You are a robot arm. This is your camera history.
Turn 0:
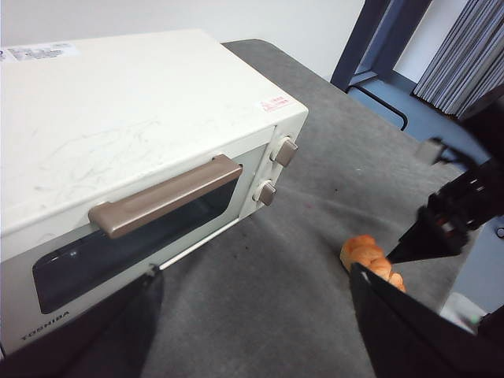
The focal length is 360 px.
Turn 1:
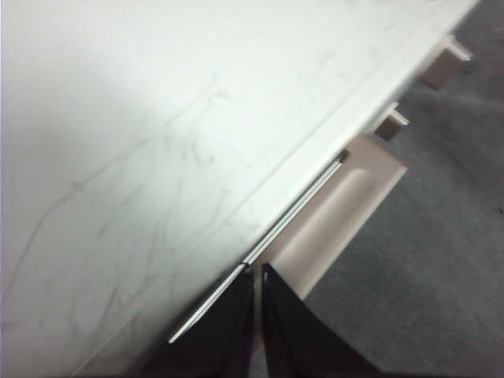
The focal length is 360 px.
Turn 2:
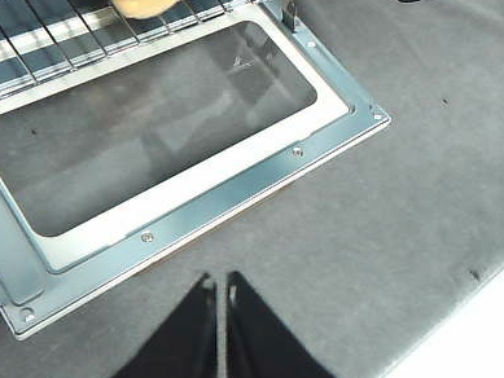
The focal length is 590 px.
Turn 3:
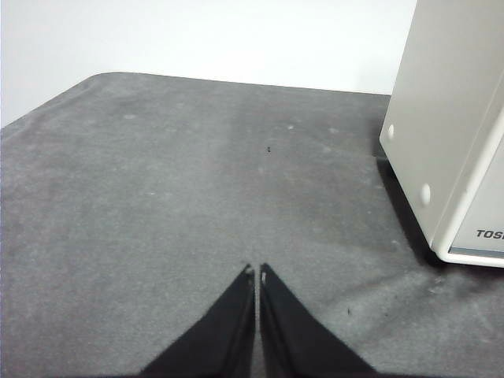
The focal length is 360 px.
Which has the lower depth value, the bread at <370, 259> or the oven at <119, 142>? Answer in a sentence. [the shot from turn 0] The oven is nearer.
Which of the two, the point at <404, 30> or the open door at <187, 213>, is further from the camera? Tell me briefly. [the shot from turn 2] Farther: the point at <404, 30>
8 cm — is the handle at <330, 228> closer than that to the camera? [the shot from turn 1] no
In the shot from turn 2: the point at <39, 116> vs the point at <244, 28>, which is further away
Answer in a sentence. It's the point at <244, 28>.
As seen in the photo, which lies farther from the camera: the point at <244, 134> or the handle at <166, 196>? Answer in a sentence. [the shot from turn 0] The farther one is the point at <244, 134>.
